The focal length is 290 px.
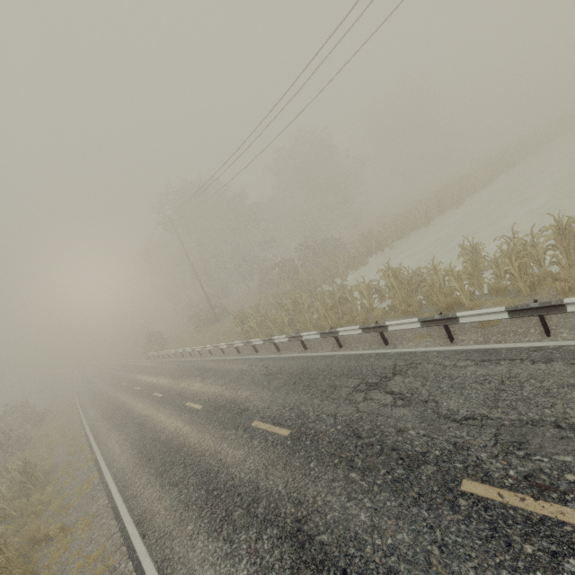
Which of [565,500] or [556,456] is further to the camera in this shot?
[556,456]

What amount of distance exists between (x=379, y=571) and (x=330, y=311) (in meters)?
9.78

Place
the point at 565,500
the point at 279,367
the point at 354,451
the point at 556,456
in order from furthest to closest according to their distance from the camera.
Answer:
the point at 279,367 > the point at 354,451 > the point at 556,456 > the point at 565,500

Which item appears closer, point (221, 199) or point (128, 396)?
point (128, 396)

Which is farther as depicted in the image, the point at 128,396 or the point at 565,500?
the point at 128,396

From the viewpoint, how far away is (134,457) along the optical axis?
1085 centimetres

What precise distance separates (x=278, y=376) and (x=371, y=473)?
599 centimetres

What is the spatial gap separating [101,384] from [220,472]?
33028mm

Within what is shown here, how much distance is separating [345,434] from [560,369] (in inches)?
164

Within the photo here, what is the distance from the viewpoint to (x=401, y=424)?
5.77 meters

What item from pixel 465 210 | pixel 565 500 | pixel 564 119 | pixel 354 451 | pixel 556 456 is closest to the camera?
pixel 565 500

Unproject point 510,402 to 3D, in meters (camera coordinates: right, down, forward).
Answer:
(3.90, 2.00, 5.02)

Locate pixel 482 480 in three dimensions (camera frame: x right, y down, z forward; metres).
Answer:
(2.78, 2.74, 4.09)

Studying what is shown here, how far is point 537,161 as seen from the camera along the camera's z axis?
26688 millimetres

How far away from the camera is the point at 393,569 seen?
3.70m

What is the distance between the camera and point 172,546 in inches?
236

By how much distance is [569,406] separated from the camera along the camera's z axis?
4.45 m

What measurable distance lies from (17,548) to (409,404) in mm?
13493

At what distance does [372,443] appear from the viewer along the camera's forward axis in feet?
18.7

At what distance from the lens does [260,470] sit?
662cm

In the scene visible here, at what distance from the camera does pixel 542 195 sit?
18.1m

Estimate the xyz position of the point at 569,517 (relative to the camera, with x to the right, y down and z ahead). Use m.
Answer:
(3.22, 2.64, 3.29)

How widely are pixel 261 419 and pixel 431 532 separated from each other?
550 centimetres
